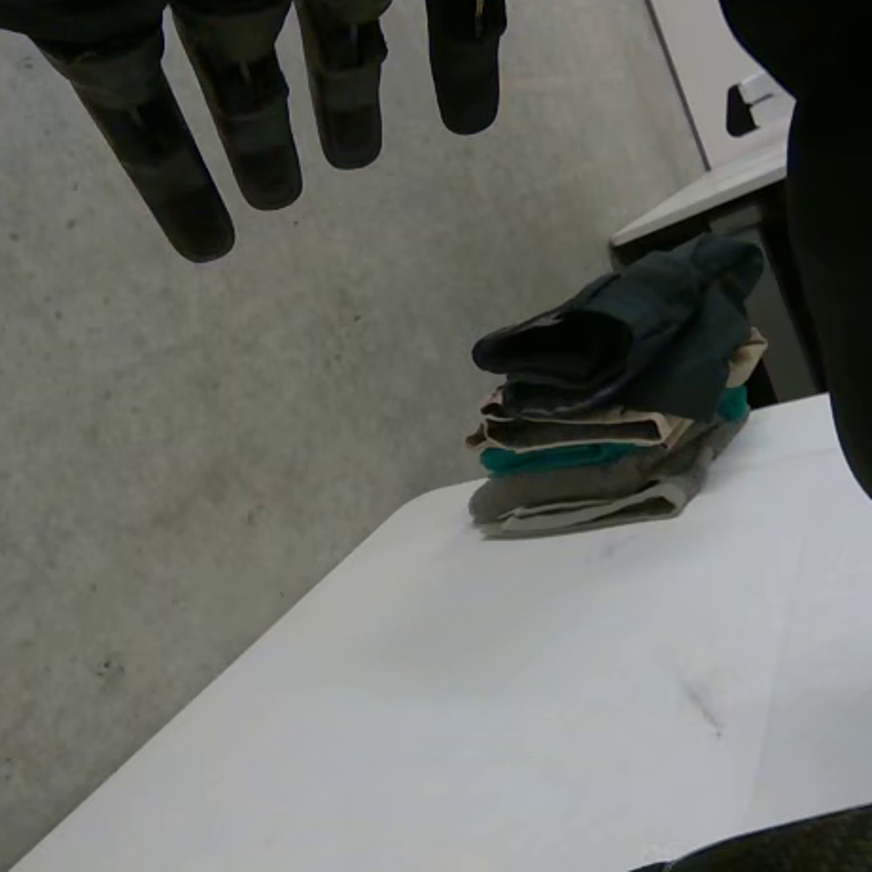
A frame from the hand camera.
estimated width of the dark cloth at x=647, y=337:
117 mm
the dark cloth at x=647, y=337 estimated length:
212 mm
